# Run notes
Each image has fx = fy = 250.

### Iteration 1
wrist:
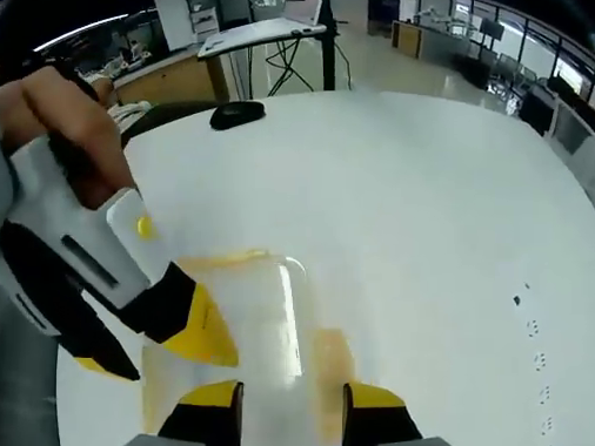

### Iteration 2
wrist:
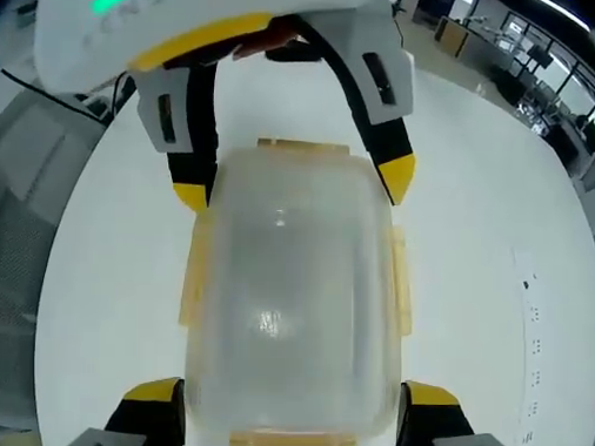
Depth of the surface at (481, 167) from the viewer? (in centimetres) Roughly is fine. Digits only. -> 30
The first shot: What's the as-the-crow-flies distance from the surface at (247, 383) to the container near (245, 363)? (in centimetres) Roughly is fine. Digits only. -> 2
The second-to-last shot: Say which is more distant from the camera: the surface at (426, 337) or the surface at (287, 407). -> surface at (426, 337)
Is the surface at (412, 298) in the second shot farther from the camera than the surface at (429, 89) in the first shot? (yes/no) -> no
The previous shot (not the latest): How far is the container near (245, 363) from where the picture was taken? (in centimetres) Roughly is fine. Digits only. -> 18
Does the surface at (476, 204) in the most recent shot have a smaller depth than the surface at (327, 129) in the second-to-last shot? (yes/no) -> yes
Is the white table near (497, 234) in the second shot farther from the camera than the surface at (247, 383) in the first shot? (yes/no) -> yes
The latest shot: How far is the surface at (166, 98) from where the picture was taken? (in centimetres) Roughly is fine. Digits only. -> 9
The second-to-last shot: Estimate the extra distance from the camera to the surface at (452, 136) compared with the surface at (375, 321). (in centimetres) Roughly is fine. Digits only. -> 19
